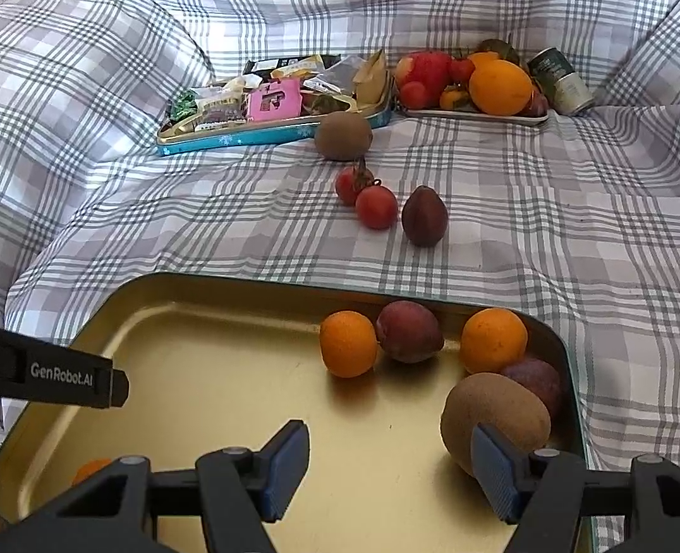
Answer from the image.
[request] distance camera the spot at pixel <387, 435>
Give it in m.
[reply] ~0.25 metres
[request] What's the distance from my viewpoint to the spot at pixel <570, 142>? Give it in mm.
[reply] ~466 millimetres
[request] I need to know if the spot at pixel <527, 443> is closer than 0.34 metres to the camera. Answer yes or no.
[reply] Yes
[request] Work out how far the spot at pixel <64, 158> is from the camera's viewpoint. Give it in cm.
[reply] ~51 centimetres
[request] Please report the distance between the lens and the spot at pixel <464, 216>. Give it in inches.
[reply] ~15 inches
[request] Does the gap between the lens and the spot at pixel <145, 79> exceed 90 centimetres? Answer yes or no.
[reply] No
